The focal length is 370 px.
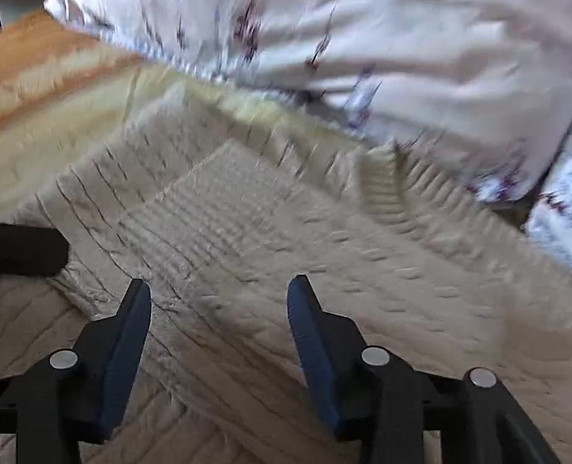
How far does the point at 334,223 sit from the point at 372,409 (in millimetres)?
143

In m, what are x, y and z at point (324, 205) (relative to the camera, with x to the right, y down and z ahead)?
(0.022, -0.015, 0.216)

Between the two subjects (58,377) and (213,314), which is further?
(213,314)

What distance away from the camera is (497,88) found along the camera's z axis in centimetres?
19.4

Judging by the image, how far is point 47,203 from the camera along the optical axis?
17.4 centimetres

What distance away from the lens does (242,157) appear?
0.746 ft

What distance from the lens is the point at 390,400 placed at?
7.0 centimetres

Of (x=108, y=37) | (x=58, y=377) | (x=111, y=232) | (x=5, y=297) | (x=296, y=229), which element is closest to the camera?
(x=58, y=377)

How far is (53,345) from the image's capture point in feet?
0.442

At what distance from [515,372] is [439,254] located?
0.085 m

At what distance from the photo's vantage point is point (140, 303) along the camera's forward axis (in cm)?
10.6

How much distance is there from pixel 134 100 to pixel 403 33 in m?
0.209

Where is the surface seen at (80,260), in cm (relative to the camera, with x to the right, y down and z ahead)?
(-9.8, 1.6, 16.2)

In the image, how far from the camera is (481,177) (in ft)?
0.747

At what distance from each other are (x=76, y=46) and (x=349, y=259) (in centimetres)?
36.1

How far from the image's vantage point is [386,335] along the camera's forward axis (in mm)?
172

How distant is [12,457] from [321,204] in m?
0.201

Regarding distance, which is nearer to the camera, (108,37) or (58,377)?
(58,377)

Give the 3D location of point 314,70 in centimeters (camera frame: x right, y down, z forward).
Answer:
(2.2, -10.9, 23.9)

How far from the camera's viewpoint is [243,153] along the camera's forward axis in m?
0.230

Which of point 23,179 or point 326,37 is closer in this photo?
point 23,179

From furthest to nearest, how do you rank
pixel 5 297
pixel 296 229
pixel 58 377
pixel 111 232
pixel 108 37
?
pixel 108 37
pixel 296 229
pixel 111 232
pixel 5 297
pixel 58 377

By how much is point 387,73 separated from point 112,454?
0.818ft
